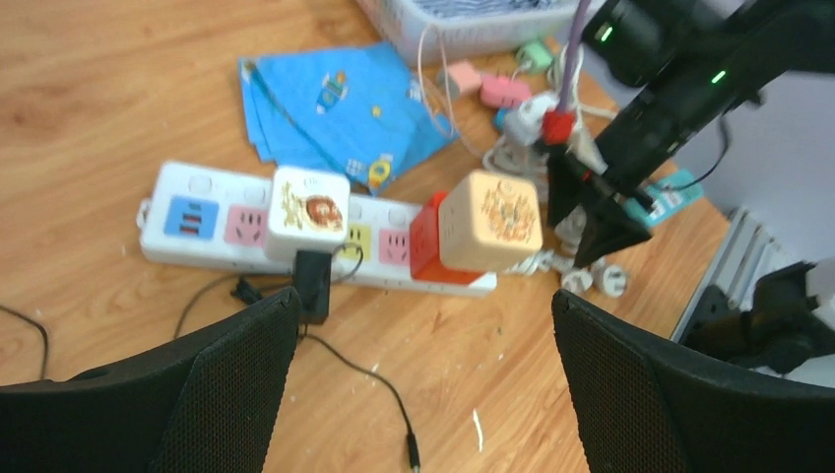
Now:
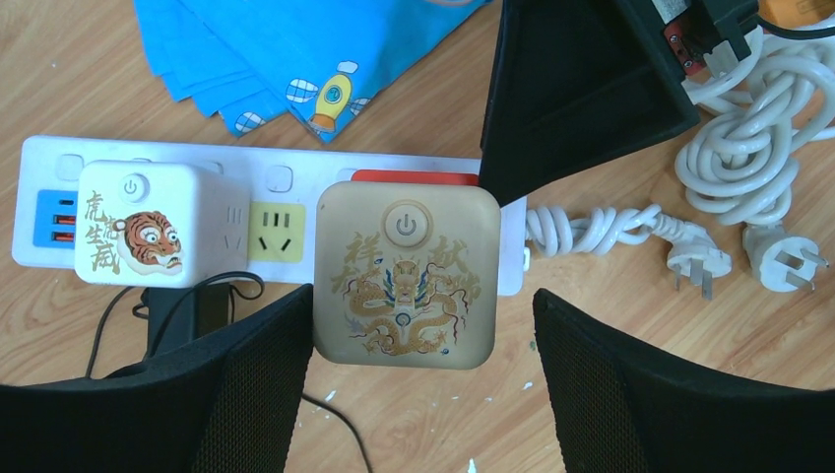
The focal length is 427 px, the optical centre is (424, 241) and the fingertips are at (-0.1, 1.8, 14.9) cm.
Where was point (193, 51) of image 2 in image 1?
[281, 133]
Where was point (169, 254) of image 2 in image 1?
[335, 221]
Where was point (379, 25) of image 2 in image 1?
[403, 139]
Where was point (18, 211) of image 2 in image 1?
[153, 208]
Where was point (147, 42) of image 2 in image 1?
[249, 123]
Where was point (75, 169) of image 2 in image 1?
[204, 186]
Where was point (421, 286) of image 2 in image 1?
[514, 213]
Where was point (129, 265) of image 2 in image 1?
[308, 225]
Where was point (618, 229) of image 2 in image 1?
[538, 257]
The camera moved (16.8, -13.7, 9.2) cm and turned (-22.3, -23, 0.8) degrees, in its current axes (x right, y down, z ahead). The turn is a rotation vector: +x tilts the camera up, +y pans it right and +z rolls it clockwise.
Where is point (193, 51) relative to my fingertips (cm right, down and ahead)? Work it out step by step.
In image 1: (281, 133)
Lens distortion: small
Corrected for the turn = (281, 133) rotated by (22.3, 23, -0.8) degrees = (447, -62)
Shift in x = 447 - 193 = 254 px
Pixels from centre = 447 - 424 = 23 px
Depth = (focal length * move right - pixels from centre * move ahead) / shift = (427 * 16.8 - 23 * 9.2) / 254 = (7173.6 - 211.6) / 254 = 6962 / 254 = 27.4 cm
Right of the camera ≈ -15.1 cm
Down from the camera ≈ -12.3 cm
Offset = (right, down, depth) - fingertips = (-15.1, -12.3, 27.4) - (-0.1, 1.8, 14.9) = (-15.0, -14.1, 12.5) cm
Between the fingers? no
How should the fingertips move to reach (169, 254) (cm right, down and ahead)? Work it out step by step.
In image 1: (335, 221)
Lens distortion: small
Corrected for the turn = (335, 221) rotated by (22.3, 23, -0.8) degrees = (509, 40)
Shift in x = 509 - 169 = 340 px
Pixels from centre = 509 - 424 = 85 px
Depth = (focal length * move right - pixels from centre * move ahead) / shift = (427 * 16.8 - 85 * 9.2) / 340 = (7173.6 - 782) / 340 = 6391.6 / 340 = 18.8 cm
Right of the camera ≈ -11.4 cm
Down from the camera ≈ 0.6 cm
Offset = (right, down, depth) - fingertips = (-11.4, 0.6, 18.8) - (-0.1, 1.8, 14.9) = (-11.3, -1.2, 3.9) cm
Between the fingers? no
